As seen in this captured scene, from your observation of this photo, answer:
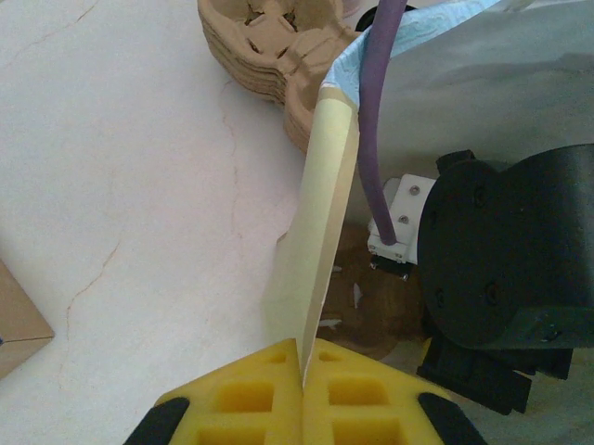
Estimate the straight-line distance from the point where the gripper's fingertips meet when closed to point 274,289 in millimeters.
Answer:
236

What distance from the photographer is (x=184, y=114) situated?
1.186 feet

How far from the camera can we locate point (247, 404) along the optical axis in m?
0.073

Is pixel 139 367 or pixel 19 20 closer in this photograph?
pixel 139 367

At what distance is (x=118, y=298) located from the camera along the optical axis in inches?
12.45

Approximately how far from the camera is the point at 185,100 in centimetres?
36.5

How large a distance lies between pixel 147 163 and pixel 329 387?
32.7 centimetres

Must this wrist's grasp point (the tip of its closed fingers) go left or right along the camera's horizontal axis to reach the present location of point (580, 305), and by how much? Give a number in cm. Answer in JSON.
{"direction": "right", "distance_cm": 5.7}

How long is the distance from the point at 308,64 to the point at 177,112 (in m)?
0.149

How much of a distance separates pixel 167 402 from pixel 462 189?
9.7 cm

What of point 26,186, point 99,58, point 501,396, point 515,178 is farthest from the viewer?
point 99,58

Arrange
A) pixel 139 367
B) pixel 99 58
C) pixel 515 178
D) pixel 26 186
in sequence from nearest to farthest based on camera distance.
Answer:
1. pixel 515 178
2. pixel 139 367
3. pixel 26 186
4. pixel 99 58

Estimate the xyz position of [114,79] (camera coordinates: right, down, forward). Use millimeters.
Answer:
(-185, -144, 366)

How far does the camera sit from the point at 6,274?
0.303m

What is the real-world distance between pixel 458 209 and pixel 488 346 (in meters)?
0.041

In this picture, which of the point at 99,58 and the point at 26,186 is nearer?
the point at 26,186

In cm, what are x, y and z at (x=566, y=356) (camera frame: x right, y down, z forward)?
(14.4, 7.2, 19.4)

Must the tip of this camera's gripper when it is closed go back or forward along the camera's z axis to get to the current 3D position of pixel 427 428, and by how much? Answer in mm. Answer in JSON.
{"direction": "back", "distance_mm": 39}

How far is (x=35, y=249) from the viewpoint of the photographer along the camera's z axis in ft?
1.052

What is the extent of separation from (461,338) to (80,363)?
0.312 m

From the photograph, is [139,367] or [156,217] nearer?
[139,367]

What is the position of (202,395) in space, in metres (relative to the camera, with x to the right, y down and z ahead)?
(-0.017, 0.031, 0.065)

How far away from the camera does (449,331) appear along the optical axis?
0.116 m

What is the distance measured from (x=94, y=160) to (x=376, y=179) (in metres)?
0.311

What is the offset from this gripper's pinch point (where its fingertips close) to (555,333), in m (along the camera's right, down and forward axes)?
(0.068, -0.005, 0.005)

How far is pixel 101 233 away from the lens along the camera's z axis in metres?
0.328

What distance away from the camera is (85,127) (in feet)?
1.151
